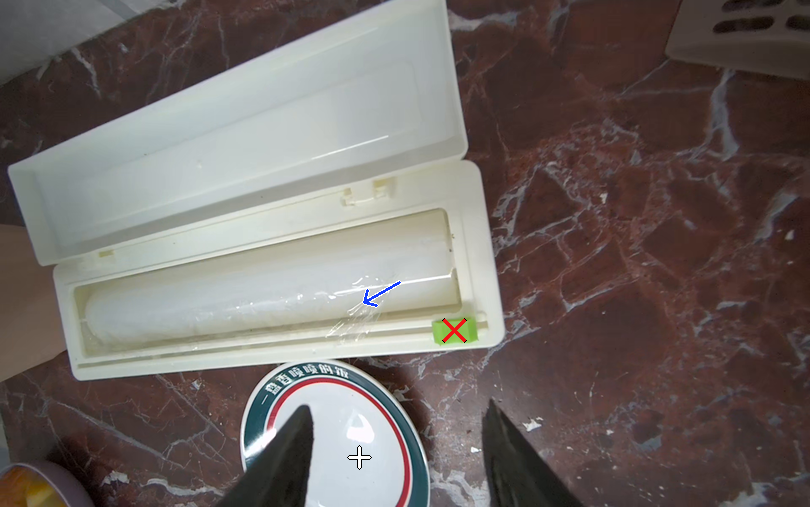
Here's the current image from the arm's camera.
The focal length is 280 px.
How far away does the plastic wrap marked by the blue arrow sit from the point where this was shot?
6.6 inches
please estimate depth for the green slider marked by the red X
5.7 inches
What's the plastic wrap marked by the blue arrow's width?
2.1 inches
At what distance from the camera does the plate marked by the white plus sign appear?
10.1 inches
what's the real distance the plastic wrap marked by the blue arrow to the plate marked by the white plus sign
6.7 inches
